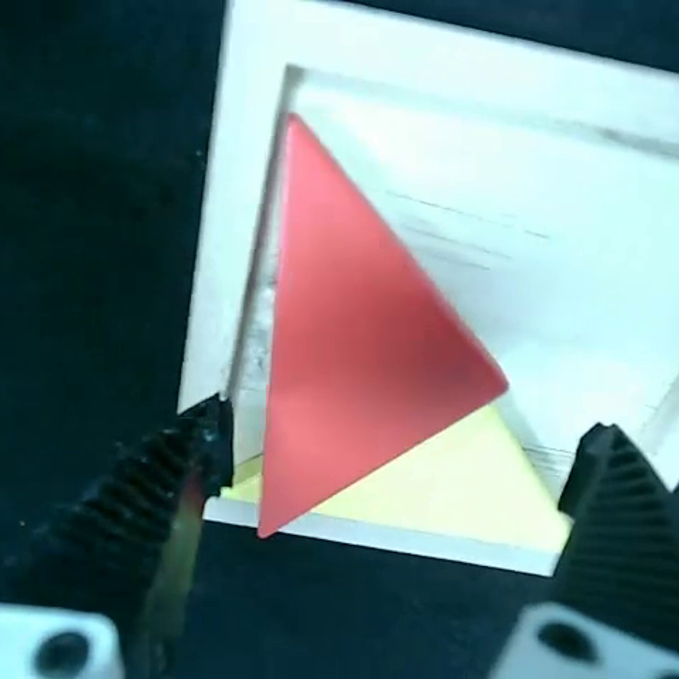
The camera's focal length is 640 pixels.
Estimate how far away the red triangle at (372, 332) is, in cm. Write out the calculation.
True size ≈ 4.6 cm
Opposite edges: (274, 326), (477, 339)
Apparent size = √((477 - 274)² + (339 - 326)²) = 203 px
Distance from the camera = focal length · true size / apparent size = 640 · 4.6 / 203 = 14.5 cm
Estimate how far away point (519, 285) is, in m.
0.144
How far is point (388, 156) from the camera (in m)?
0.131
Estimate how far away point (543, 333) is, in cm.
15.0
